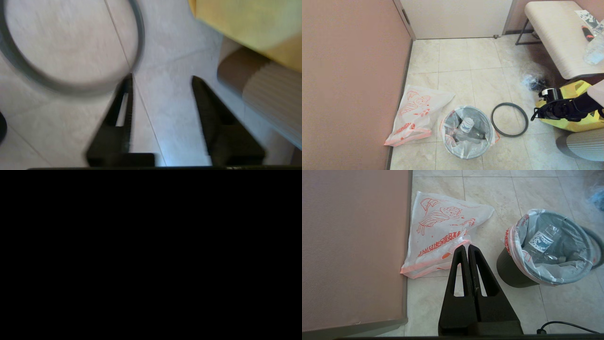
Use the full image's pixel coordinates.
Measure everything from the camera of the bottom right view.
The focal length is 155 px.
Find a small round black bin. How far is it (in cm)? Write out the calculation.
Pixel: (510, 273)
Edges: (498, 258), (525, 287)
Apparent size = √((525 − 498)² + (287 − 258)²) = 40 px
True size ≈ 16.8 cm
Depth = focal length × true size ÷ apparent size = 155 × 16.8 ÷ 40 = 65.1 cm
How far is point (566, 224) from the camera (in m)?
0.533
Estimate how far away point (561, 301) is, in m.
0.705
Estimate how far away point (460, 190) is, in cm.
90.8
